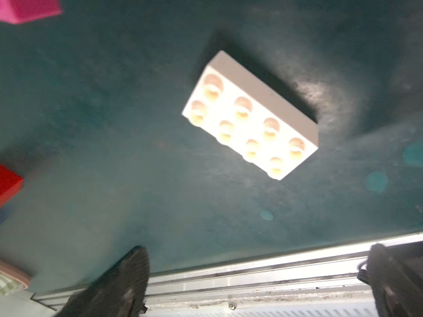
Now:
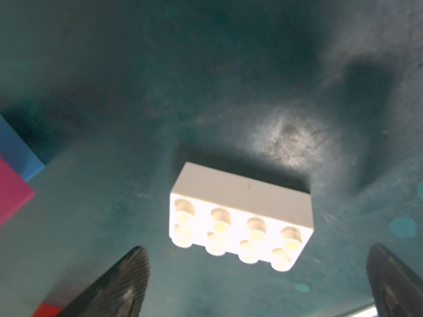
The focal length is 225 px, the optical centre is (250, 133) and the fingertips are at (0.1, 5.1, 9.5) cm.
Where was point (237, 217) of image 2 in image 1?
[257, 114]
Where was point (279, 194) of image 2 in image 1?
[295, 112]
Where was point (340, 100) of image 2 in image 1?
[387, 42]
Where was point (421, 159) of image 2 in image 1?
[422, 123]
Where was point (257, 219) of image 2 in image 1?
[274, 120]
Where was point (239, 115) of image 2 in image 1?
[294, 21]
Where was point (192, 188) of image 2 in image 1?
[225, 71]
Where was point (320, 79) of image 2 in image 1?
[381, 13]
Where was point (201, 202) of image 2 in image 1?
[232, 85]
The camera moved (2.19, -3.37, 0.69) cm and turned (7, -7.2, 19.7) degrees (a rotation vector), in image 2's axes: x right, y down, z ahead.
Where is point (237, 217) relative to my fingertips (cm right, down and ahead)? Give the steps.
Match in image 1: (257, 114)
Lens distortion: small
With the camera's turn undone = (257, 114) rotated by (-7, 7.2, -19.7) degrees = (283, 135)
Shift in y = 135 - 217 = -82 px
Pixels from centre = 135 - 133 = 2 px
Depth = (focal length * move down - pixels from centre * move ahead) / shift = (225 * (-3.37) - 2 * 0.69) / (-82) = (-758.25 - 1.38) / (-82) = -759.63 / (-82) = 9.3 cm
Right of the camera: about -0.5 cm
Down from the camera: about 3.2 cm
Offset = (right, down, depth) - fingertips = (-0.5, 3.2, 9.3) - (0.1, 5.1, 9.5) = (-0.6, -1.9, -0.2) cm
Is that point where the fingertips would close? maybe
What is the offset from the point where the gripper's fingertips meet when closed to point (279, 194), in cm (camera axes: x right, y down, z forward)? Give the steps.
Match in image 1: (295, 112)
Lens distortion: small
With the camera's turn undone = (295, 112) rotated by (-7, 7.2, -19.7) degrees = (319, 120)
Shift in y = 120 - 194 = -74 px
Pixels from centre = 120 - 133 = -13 px
Depth = (focal length * move down - pixels from centre * move ahead) / shift = (225 * (-3.37) - (-13) * 0.69) / (-74) = (-758.25 - (-8.97)) / (-74) = -749.28 / (-74) = 10.1 cm
Right of the camera: about 1.3 cm
Down from the camera: about 2.5 cm
Offset = (right, down, depth) - fingertips = (1.3, 2.5, 10.1) - (0.1, 5.1, 9.5) = (1.2, -2.6, 0.6) cm
Is that point where the fingertips would close? no
